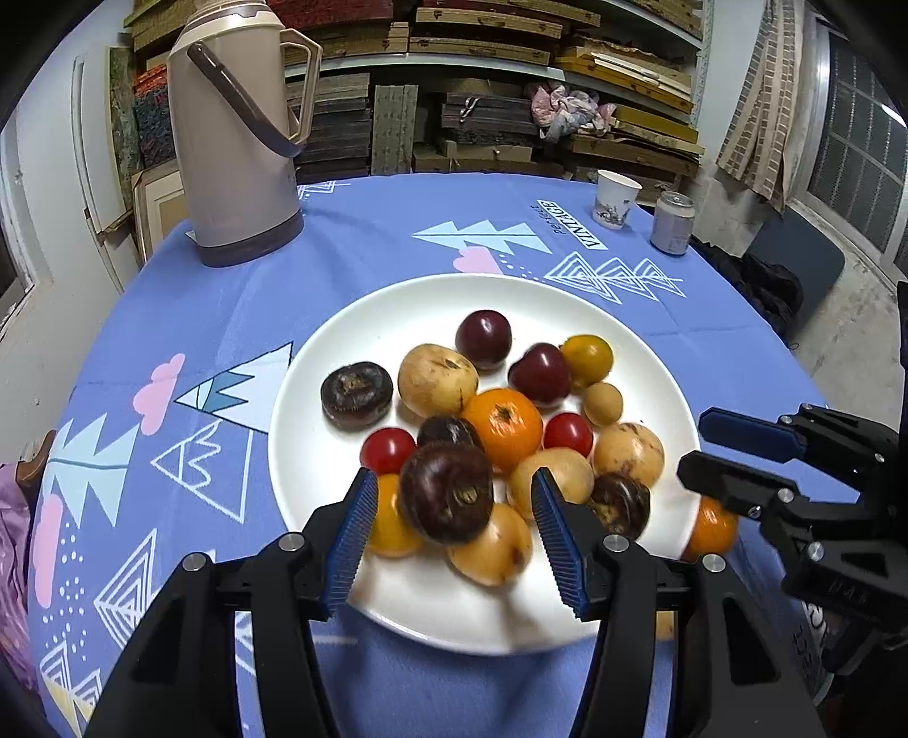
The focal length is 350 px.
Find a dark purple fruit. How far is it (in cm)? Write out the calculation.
Pixel: (446, 491)
Edge pixels: (438, 544), (453, 441)
Apparent size = sqrt((453 - 438)^2 + (544 - 441)^2) = 104 px
Physical size ≈ 4.0 cm
Depth = focal length * physical size / apparent size = 350 * 4.0 / 104 = 13.5 cm
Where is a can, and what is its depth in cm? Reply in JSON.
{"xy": [673, 225], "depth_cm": 40.1}
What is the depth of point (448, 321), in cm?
26.6
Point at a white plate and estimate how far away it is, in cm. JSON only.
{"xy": [318, 455], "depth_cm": 18.4}
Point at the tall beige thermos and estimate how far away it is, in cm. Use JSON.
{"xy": [233, 148], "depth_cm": 25.2}
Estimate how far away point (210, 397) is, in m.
0.219
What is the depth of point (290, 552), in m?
0.071
